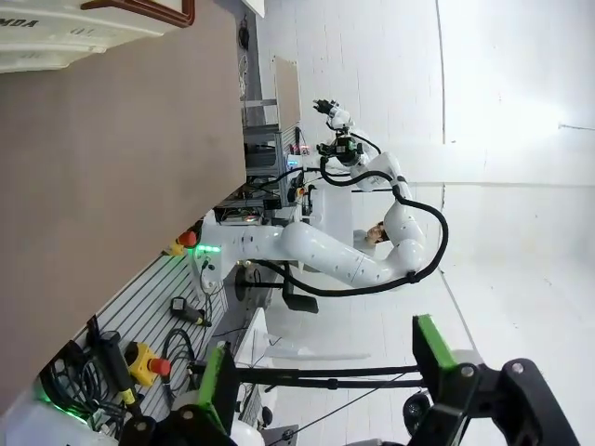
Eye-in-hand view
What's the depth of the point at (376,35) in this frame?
about 147.7 inches
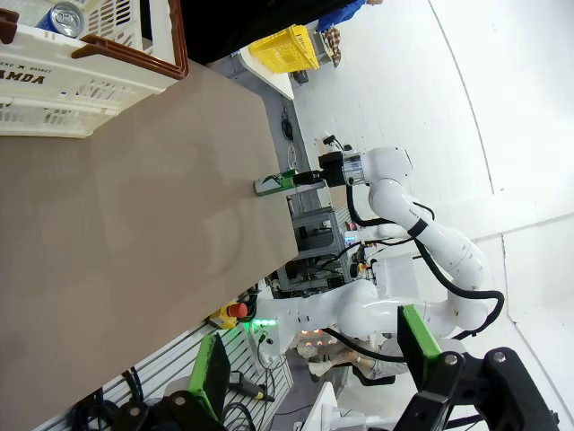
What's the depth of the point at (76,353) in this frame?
about 12.9 inches
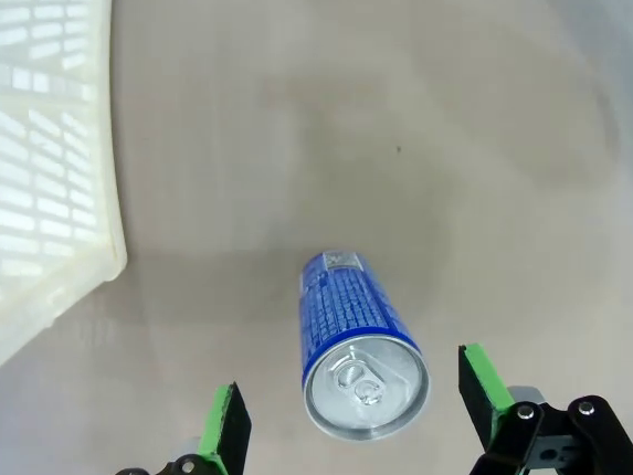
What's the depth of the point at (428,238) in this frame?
about 10.8 inches
